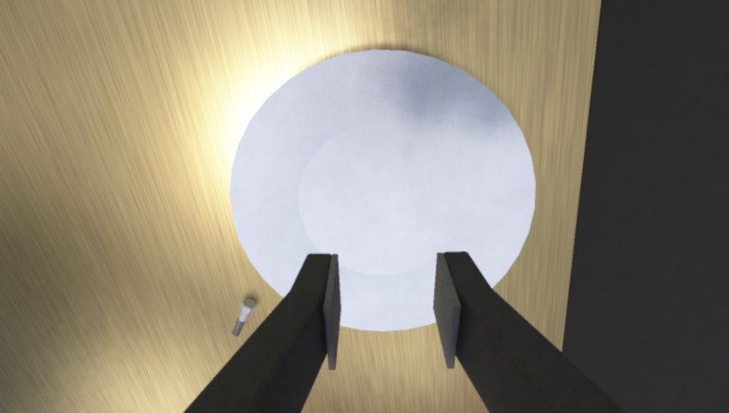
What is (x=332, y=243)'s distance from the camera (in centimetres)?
24.5

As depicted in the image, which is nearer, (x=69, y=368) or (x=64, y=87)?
(x=64, y=87)

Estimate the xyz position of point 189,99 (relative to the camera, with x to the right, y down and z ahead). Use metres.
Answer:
(-0.100, -0.061, 0.215)

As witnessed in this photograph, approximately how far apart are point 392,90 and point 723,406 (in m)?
0.617

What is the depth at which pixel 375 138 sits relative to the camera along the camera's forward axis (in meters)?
0.216

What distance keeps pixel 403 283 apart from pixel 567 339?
883 mm

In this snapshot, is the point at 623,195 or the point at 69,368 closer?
the point at 69,368

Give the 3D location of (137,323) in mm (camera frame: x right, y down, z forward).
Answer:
(-172, 89, 285)

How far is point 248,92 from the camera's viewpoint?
0.697ft

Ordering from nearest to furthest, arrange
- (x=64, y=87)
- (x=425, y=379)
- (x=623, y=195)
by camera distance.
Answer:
(x=64, y=87) → (x=425, y=379) → (x=623, y=195)

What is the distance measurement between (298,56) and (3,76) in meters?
0.171

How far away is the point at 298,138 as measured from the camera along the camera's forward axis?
0.695 ft

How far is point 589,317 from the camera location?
0.815 metres

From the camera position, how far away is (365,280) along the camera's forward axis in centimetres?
25.4

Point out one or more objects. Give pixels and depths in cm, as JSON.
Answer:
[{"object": "plate", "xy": [382, 181], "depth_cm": 22.7}, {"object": "bolt", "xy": [243, 316], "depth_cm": 26.8}]

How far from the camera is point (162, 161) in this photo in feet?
0.759

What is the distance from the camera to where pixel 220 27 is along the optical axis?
0.654 feet

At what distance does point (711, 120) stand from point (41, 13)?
649mm
